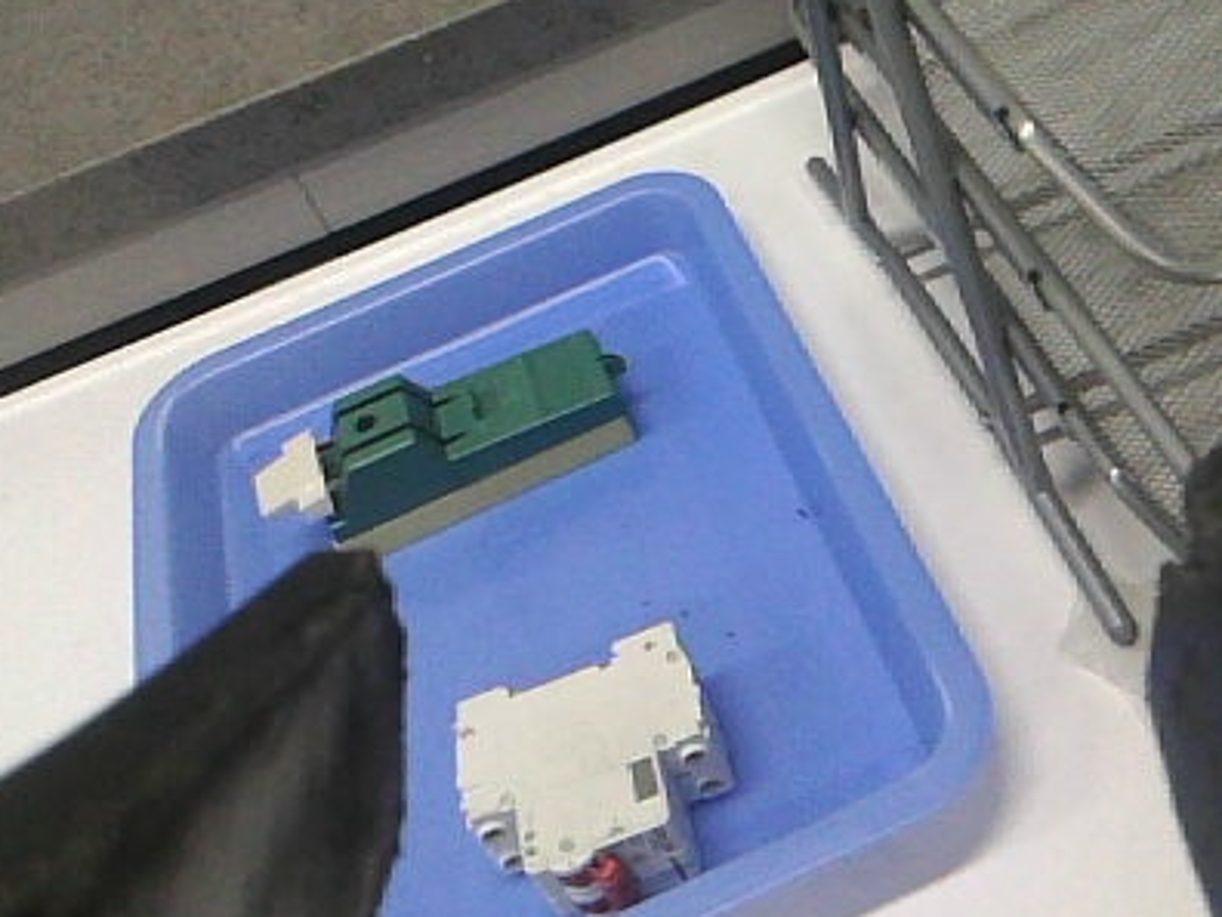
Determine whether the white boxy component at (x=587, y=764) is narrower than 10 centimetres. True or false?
True.

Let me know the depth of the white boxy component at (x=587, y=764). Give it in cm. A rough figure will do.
44 centimetres.

